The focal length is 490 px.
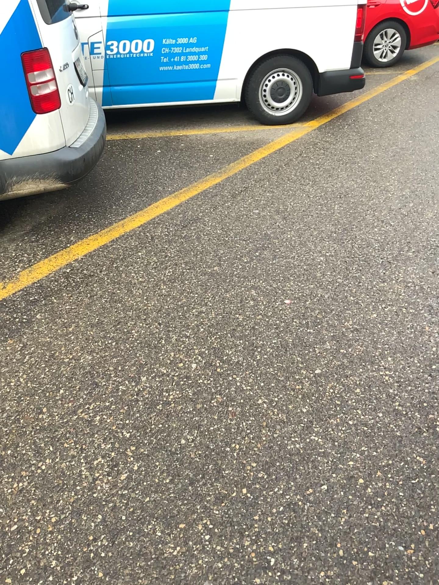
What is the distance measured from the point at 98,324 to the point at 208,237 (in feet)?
3.31

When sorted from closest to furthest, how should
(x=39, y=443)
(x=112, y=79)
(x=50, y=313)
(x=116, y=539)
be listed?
(x=116, y=539), (x=39, y=443), (x=50, y=313), (x=112, y=79)

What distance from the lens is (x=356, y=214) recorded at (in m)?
3.29

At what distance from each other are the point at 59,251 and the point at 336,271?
164 centimetres

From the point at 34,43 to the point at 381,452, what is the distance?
245 cm

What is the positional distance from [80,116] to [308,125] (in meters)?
2.73

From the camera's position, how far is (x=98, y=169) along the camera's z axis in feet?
13.2

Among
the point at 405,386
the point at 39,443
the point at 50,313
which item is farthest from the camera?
the point at 50,313

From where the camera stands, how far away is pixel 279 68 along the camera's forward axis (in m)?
4.75

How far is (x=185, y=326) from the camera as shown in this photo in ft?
7.59

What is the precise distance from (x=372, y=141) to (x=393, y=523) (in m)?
3.80

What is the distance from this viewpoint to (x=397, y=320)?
2311 millimetres

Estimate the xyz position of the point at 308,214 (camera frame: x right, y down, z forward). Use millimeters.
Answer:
(612, -485, 3301)

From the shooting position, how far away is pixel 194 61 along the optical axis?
451 centimetres

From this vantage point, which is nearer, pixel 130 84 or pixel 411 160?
pixel 411 160

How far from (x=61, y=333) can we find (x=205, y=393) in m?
0.79

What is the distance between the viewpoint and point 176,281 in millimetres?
2650

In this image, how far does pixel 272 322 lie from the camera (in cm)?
234

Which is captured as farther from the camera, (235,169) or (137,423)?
(235,169)

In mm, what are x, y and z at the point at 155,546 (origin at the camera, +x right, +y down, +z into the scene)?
(-187, 772, 1443)

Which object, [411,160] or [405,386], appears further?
[411,160]

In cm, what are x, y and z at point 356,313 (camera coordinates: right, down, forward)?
(68, 13, 238)

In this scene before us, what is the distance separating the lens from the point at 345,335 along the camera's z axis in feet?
7.33
